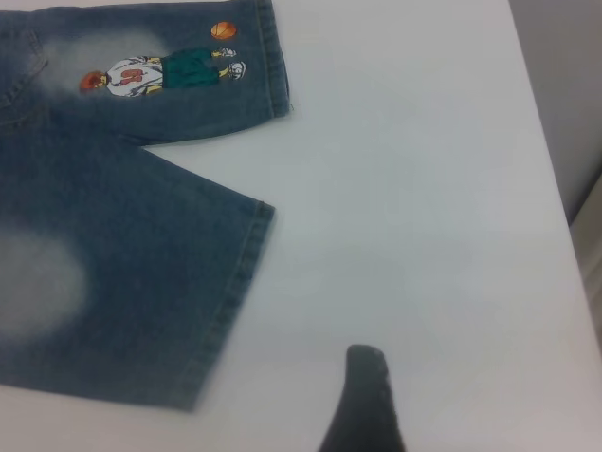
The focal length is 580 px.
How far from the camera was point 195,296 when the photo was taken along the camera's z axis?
474 millimetres

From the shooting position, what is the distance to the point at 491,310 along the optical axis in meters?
0.46

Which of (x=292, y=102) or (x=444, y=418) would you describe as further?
(x=292, y=102)

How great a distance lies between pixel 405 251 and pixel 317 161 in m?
0.12

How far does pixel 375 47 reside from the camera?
2.048 ft

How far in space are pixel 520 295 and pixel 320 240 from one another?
0.550ft

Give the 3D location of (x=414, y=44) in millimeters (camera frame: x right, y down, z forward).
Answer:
(122, -195, 624)

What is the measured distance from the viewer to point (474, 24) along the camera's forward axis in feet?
2.08

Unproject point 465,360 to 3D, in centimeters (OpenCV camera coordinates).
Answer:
(12.4, 10.1, 43.8)

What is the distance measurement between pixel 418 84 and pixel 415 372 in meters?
0.30

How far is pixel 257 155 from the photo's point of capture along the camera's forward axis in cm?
55.5

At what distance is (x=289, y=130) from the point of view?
22.43 inches

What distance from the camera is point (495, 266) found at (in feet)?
1.57

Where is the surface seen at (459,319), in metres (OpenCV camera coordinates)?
(0.124, 0.074, 0.456)

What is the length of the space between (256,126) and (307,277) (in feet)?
0.58

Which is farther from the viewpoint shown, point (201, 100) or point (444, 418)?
point (201, 100)

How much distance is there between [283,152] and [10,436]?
12.91 inches

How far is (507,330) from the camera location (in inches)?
17.64

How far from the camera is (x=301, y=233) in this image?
1.664 feet

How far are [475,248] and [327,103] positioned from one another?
0.688 ft
